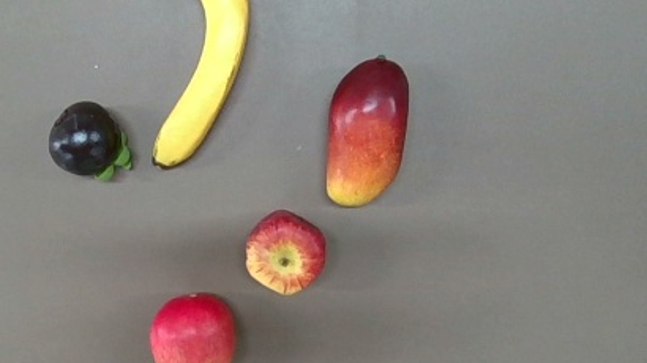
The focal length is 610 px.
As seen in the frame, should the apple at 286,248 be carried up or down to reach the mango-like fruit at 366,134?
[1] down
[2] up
2
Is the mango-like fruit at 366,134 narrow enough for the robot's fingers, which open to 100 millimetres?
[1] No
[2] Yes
2
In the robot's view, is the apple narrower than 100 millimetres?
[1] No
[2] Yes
2
